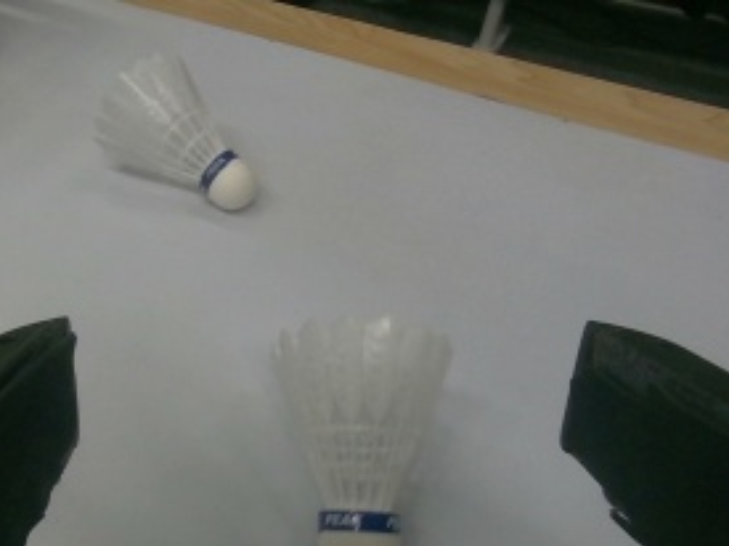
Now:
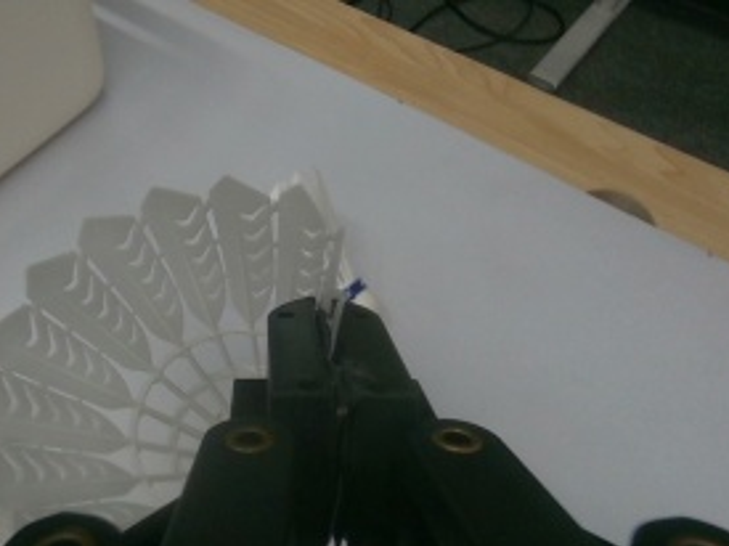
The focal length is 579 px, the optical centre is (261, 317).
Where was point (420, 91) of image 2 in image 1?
[293, 42]
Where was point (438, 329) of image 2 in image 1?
[320, 201]
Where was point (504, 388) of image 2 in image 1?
[389, 238]
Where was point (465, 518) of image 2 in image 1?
on the gripper
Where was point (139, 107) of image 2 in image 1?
[21, 66]
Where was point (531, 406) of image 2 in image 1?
[416, 250]
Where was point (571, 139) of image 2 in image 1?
[435, 63]
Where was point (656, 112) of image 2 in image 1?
hidden
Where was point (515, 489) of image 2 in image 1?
on the gripper
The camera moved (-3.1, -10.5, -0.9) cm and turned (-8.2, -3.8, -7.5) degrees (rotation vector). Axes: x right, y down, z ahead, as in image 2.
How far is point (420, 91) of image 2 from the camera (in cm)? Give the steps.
Match in image 1: (293, 42)
Lens distortion: small
Without the rotation = (293, 42) rotated by (8.2, 3.8, 7.5) degrees = (381, -60)
Disparity in y = -60 - 91 = -151 px
Pixels from centre = -60 - 317 = -377 px
Depth = (focal length * move down - pixels from centre * move ahead) / disparity = (579 * (-10.5) - (-377) * (-0.9)) / (-151) = (-6079.5 - 339.3) / (-151) = -6418.8 / (-151) = 42.5 cm
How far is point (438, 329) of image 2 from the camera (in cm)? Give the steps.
Match in image 1: (320, 201)
Lens distortion: small
Without the rotation = (320, 201) rotated by (8.2, 3.8, 7.5) degrees = (383, 122)
Disparity in y = 122 - 329 = -207 px
Pixels from centre = 122 - 317 = -195 px
Depth = (focal length * move down - pixels from centre * move ahead) / disparity = (579 * (-10.5) - (-195) * (-0.9)) / (-207) = (-6079.5 - 175.5) / (-207) = -6255 / (-207) = 30.2 cm
